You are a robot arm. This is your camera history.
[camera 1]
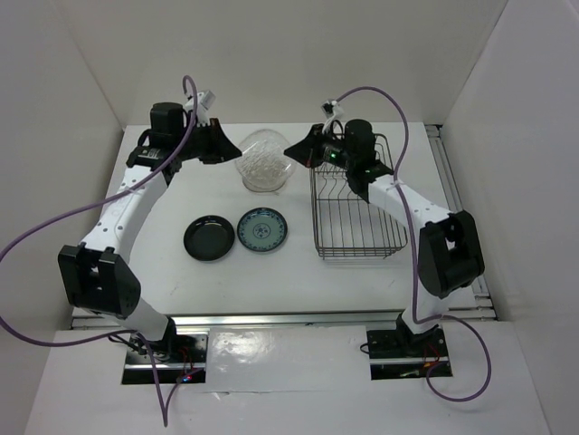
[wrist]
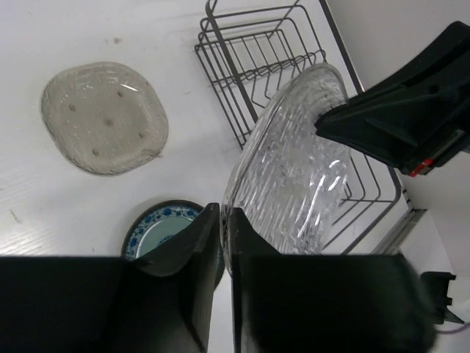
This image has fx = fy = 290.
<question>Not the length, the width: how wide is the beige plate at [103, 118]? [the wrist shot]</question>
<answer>Approximately 15.2 centimeters.</answer>
